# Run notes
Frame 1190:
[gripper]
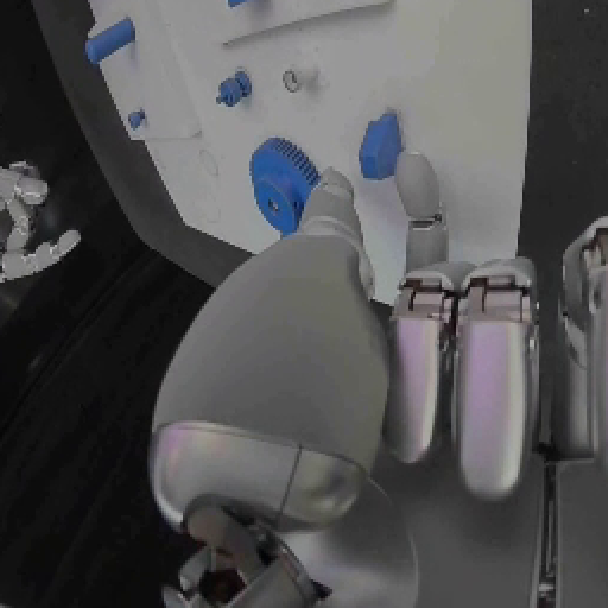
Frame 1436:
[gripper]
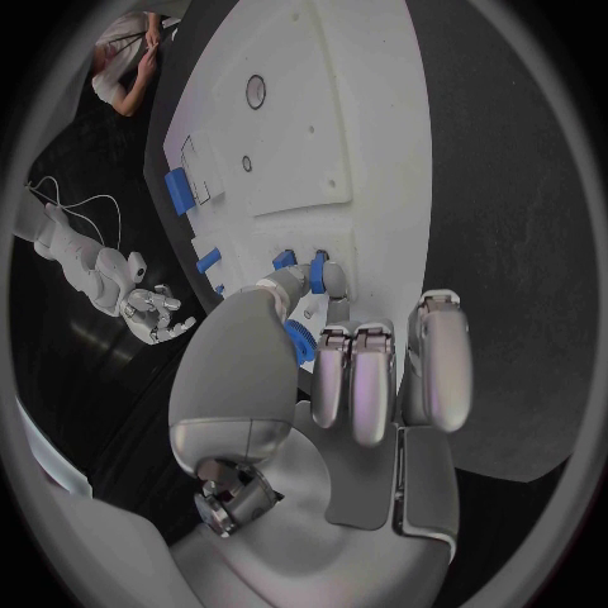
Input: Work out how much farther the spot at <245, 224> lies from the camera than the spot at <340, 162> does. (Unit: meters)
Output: ~0.099 metres
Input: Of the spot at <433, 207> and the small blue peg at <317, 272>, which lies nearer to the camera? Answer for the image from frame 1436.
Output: the spot at <433, 207>
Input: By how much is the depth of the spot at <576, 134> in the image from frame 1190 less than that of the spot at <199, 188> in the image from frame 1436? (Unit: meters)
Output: 0.086 metres
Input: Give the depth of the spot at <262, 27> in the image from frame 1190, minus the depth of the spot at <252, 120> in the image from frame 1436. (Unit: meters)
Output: 0.035 metres
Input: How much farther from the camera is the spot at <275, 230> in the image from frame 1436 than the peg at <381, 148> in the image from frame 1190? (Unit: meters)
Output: 0.032 metres
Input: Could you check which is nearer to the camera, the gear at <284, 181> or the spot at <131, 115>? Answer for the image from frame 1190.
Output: the gear at <284, 181>
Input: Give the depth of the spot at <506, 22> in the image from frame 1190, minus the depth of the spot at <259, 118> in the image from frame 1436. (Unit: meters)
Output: -0.021 metres
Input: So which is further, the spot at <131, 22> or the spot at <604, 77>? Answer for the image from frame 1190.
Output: the spot at <131, 22>
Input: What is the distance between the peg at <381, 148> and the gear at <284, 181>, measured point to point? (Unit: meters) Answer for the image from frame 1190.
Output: ~0.081 metres
